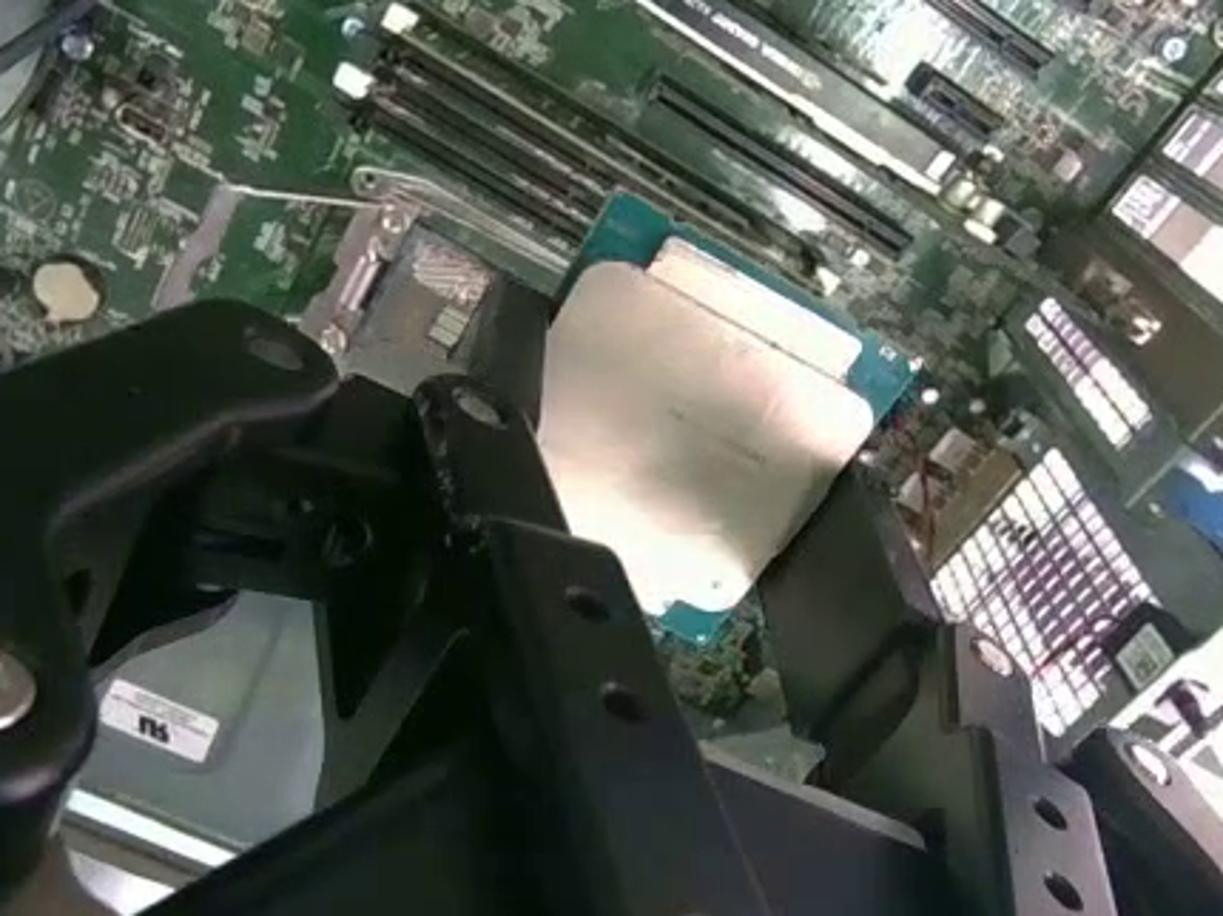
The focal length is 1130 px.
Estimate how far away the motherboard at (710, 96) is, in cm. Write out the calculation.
Real size: about 33.2 cm
Edge pixels: (38, 96), (1187, 96)
Apparent size = 1187 - 38 = 1149 px
Distance from the camera = focal length * real size / apparent size = 1130 * 33.2 / 1149 = 32.7 cm
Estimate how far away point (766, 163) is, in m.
0.329
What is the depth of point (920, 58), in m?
0.315
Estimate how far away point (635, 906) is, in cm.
6.2
